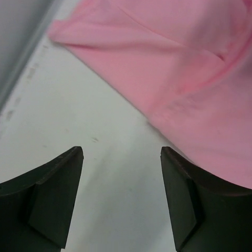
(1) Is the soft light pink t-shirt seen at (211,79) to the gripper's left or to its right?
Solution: right
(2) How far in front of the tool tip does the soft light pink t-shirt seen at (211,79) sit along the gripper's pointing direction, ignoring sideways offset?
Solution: 12.1 cm
